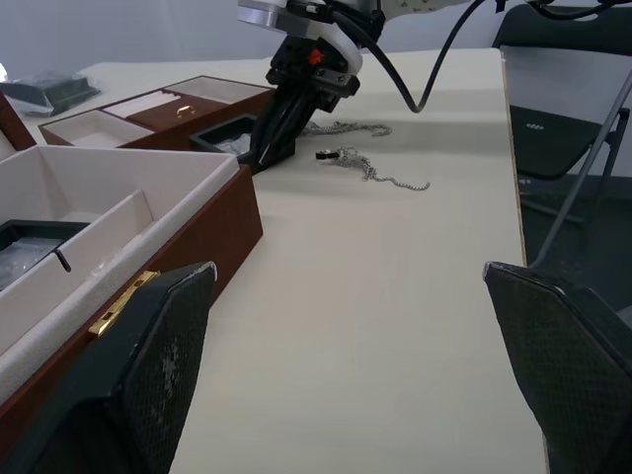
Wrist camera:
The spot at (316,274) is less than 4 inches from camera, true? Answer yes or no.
No
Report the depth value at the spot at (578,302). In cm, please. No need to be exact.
Looks like 7 centimetres.
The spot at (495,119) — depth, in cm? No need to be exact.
About 37 centimetres.
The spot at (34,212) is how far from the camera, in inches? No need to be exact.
Roughly 10 inches.
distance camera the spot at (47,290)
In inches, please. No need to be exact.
It's about 8 inches away.
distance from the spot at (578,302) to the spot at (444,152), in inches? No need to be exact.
Estimated: 11 inches.
